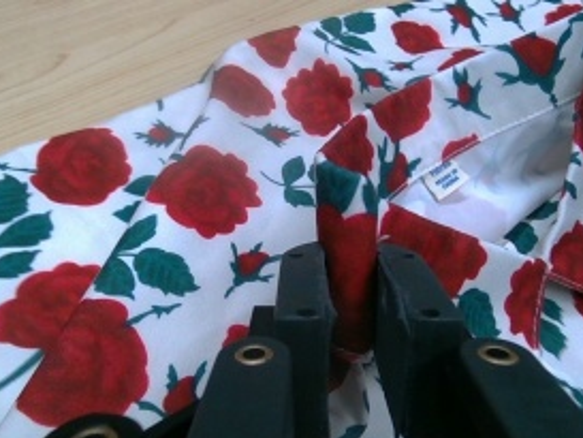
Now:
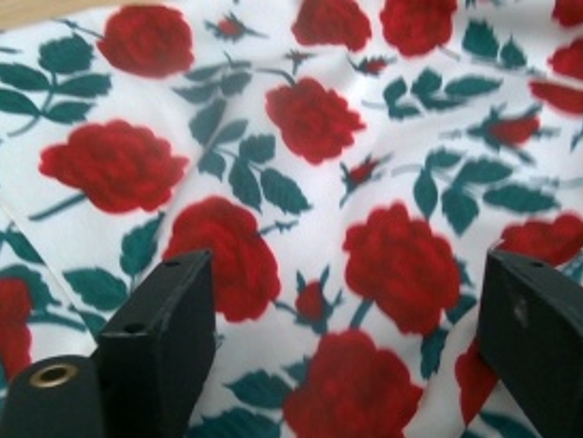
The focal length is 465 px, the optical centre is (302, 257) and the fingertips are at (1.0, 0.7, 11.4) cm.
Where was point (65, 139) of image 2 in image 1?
[12, 295]
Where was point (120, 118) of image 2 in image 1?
[67, 260]
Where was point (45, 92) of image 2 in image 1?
out of view
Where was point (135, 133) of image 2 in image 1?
[84, 272]
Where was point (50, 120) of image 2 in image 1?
out of view
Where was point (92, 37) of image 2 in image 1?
[25, 174]
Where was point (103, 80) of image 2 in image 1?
[43, 220]
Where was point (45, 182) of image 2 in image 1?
out of view
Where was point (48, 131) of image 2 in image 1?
out of view
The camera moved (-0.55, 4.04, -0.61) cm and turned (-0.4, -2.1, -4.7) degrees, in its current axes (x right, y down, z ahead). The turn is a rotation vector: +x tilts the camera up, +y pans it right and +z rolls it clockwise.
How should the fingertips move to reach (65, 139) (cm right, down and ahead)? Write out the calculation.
Match in image 1: (12, 295)
Lens distortion: small
With the camera's turn undone = (12, 295) rotated by (0.4, 2.1, 4.7) degrees = (33, 268)
Parallax in y = 268 - 139 = 129 px
Pixels from centre = 268 - 257 = 11 px
Depth = (focal length · move down - pixels from centre · move ahead) / parallax = (465 · 4.04 - 11 · (-0.61)) / 129 = (1878.6 - (-6.71)) / 129 = 1885.31 / 129 = 14.6 cm
Right of the camera = (x - centre x) · depth / focal length = (65 - 302) · 14.6 / 465 = -7.4 cm
Down from the camera = (y - centre y) · depth / focal length = (139 - 257) · 14.6 / 465 = -3.7 cm
Offset = (right, down, depth) - fingertips = (-7.4, -3.7, 14.6) - (1.0, 0.7, 11.4) = (-8.4, -4.4, 3.2) cm
Between the fingers? no
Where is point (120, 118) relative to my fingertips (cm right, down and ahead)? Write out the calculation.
Match in image 1: (67, 260)
Lens distortion: small
With the camera's turn undone = (67, 260) rotated by (0.4, 2.1, 4.7) degrees = (89, 238)
Parallax in y = 238 - 118 = 120 px
Pixels from centre = 238 - 257 = -19 px
Depth = (focal length · move down - pixels from centre · move ahead) / parallax = (465 · 4.04 - (-19) · (-0.61)) / 120 = (1878.6 - 11.59) / 120 = 1867.01 / 120 = 15.6 cm
Right of the camera = (x - centre x) · depth / focal length = (120 - 302) · 15.6 / 465 = -6.1 cm
Down from the camera = (y - centre y) · depth / focal length = (118 - 257) · 15.6 / 465 = -4.7 cm
Offset = (right, down, depth) - fingertips = (-6.1, -4.7, 15.6) - (1.0, 0.7, 11.4) = (-7.1, -5.4, 4.2) cm
Between the fingers? no
